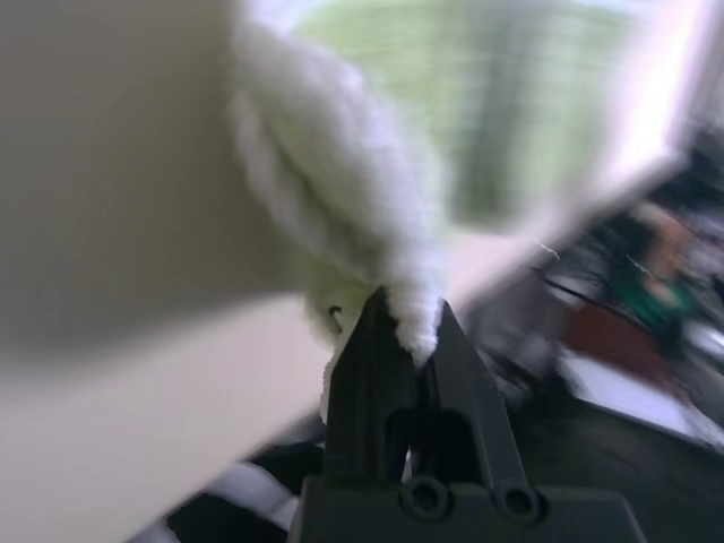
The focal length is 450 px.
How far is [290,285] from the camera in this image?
17.8 centimetres

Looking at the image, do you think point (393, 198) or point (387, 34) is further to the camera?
point (387, 34)

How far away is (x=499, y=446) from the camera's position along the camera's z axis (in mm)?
74

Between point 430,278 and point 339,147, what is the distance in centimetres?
3.6

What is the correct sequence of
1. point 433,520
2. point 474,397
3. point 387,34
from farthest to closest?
1. point 387,34
2. point 474,397
3. point 433,520

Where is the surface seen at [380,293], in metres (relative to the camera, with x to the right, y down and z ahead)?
(0.004, 0.005, 0.104)

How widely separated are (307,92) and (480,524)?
0.302 feet

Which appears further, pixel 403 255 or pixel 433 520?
pixel 403 255

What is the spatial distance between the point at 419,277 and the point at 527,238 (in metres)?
0.294

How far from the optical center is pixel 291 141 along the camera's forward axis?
109mm

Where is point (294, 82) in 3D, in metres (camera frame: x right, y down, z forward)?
(-0.016, -0.045, 0.104)

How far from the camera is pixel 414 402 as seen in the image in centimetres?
8.0

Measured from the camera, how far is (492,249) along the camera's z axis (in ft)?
1.065

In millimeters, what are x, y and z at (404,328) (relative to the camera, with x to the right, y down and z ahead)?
(9, 11, 94)

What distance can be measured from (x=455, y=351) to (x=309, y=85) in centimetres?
6.8

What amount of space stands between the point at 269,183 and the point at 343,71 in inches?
1.31

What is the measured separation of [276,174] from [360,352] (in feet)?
0.172

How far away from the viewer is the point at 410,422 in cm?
8.1

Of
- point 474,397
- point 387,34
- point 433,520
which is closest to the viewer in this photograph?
point 433,520

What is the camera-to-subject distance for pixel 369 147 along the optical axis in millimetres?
99

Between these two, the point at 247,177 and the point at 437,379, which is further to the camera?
the point at 247,177

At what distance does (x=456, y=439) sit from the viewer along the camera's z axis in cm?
7.9

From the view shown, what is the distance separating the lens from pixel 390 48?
0.144 meters
